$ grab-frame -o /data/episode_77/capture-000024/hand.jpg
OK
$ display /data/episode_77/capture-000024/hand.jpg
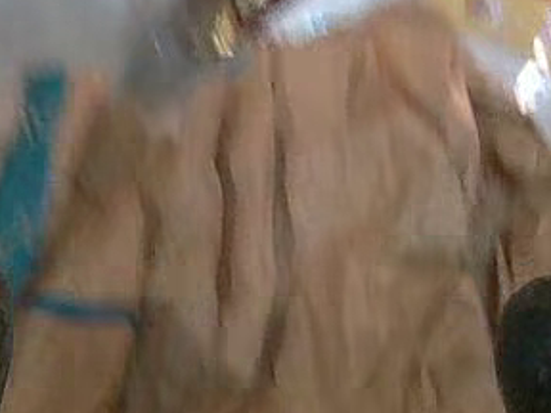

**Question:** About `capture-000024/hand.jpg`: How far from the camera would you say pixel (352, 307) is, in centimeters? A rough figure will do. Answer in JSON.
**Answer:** {"answer_cm": 12}

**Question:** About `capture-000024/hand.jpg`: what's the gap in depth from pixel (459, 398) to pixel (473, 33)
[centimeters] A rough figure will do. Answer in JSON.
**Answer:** {"answer_cm": 8}

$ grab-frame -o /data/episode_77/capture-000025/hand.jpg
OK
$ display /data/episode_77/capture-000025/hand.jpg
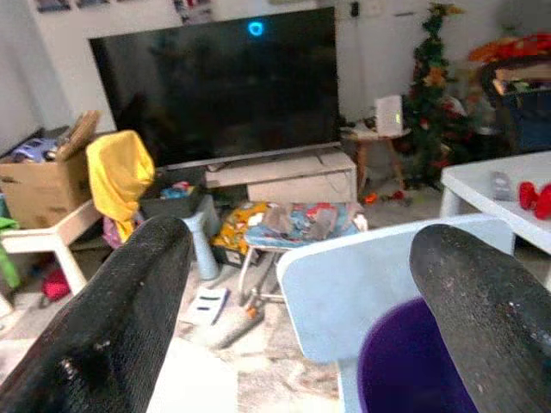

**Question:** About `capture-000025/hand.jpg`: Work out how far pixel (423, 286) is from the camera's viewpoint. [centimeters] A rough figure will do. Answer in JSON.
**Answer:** {"answer_cm": 10}

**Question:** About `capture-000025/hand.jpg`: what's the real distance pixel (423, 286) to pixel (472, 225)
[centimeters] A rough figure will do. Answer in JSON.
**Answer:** {"answer_cm": 44}

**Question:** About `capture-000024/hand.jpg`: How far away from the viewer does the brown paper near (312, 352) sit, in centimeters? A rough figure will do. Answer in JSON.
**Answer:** {"answer_cm": 12}

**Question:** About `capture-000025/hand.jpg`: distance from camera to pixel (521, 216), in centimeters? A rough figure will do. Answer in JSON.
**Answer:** {"answer_cm": 78}

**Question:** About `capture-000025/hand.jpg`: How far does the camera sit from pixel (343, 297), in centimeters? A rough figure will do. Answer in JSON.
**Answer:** {"answer_cm": 49}

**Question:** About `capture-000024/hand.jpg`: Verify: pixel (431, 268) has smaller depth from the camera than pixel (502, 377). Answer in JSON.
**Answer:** {"answer": false}

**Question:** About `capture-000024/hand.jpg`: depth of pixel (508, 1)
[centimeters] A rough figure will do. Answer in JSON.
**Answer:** {"answer_cm": 20}

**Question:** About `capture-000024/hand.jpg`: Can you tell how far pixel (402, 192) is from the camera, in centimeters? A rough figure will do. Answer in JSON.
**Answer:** {"answer_cm": 13}

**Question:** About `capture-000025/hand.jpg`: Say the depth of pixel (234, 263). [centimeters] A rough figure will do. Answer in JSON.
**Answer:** {"answer_cm": 151}

